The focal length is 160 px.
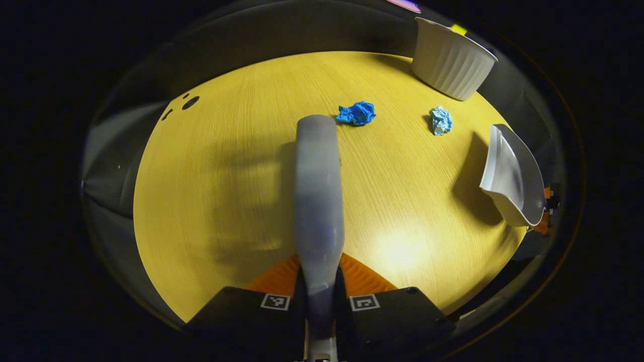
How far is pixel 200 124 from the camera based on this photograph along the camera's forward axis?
0.21m

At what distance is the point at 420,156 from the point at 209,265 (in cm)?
30.0

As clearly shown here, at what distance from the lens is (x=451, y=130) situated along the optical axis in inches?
7.61

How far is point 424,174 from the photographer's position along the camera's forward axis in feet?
0.54

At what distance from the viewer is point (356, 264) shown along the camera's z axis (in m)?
0.11

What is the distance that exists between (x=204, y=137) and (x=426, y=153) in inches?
12.98

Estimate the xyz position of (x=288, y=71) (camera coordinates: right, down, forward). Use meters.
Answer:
(-0.070, -0.277, 0.260)

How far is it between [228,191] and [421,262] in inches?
9.17

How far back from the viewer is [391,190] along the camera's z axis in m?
0.16

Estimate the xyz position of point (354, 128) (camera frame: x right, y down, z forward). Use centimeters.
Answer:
(4.3, -8.1, 19.1)

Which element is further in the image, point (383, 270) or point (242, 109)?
point (242, 109)

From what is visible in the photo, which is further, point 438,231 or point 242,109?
point 242,109

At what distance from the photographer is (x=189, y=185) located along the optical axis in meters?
0.17

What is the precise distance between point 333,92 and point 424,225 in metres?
0.25

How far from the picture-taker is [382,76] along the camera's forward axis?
0.827 ft

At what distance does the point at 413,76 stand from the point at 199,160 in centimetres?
49.9

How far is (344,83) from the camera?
0.23 m

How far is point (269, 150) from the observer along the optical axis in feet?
0.59

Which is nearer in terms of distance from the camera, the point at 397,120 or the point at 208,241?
the point at 208,241

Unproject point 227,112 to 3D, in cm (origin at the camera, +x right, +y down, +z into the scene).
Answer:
(-15.9, -13.9, 21.5)

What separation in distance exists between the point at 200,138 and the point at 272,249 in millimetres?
223
